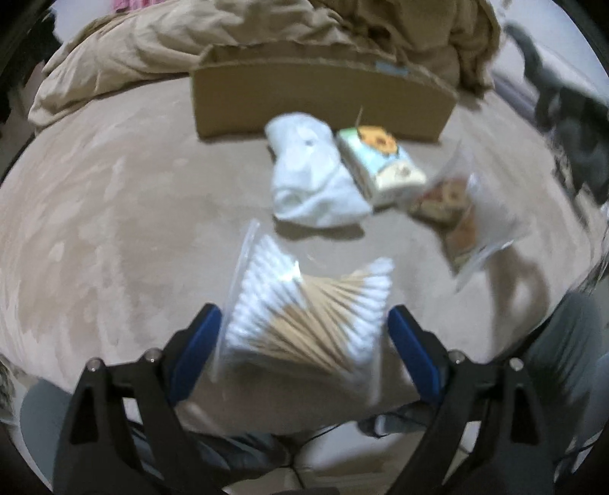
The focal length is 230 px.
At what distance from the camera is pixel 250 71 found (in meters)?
0.130

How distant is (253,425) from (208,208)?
5.14 inches

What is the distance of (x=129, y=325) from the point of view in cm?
10.2

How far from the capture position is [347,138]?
15.7 cm

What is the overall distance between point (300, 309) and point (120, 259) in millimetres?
119

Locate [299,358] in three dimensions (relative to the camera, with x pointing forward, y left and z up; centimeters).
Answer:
(9.8, 0.2, -5.1)

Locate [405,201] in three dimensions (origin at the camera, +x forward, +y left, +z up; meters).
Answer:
(0.156, -0.074, 0.032)

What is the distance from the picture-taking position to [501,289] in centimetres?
13.8

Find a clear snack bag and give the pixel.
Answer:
[461, 213]

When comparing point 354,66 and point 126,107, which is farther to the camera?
point 126,107

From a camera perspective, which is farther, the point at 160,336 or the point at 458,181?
the point at 458,181

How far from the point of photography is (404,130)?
200mm

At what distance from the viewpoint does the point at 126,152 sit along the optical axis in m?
0.167

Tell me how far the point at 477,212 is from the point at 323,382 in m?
0.140

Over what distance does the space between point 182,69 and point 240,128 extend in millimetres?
277

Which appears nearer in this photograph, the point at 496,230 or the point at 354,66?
the point at 496,230

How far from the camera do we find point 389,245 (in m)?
0.145

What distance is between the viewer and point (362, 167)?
0.149 meters
